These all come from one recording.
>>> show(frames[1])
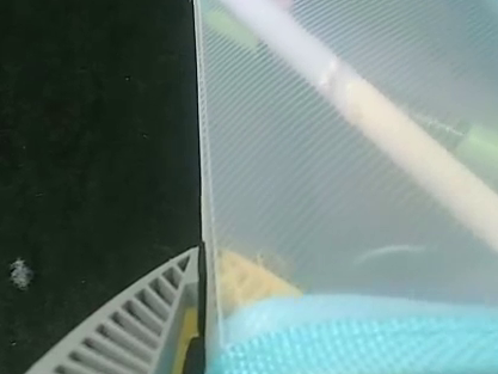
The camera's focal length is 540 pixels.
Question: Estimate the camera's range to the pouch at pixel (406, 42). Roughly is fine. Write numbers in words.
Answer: twenty-three centimetres

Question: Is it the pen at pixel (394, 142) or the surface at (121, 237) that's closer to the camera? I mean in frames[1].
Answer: the pen at pixel (394, 142)

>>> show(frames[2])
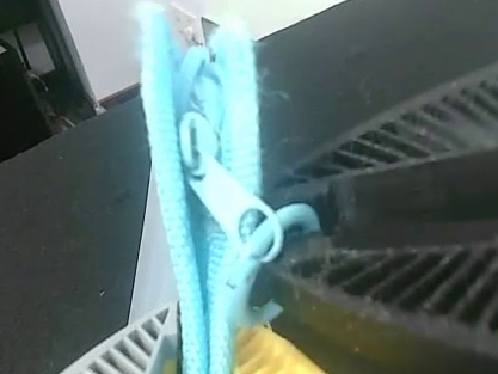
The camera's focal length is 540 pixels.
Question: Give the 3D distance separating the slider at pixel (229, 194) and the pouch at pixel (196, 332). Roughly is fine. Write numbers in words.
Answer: three centimetres

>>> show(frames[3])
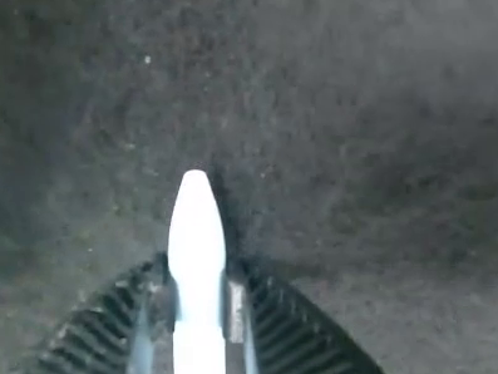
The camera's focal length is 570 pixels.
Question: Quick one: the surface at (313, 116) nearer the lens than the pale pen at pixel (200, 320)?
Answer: yes

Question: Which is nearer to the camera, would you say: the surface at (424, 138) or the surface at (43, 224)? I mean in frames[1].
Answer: the surface at (424, 138)

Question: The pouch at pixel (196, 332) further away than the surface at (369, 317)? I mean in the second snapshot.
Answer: yes

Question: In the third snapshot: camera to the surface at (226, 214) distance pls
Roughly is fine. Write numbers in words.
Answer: twelve centimetres

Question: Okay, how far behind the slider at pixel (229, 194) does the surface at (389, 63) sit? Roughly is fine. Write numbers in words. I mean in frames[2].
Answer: thirty-two centimetres

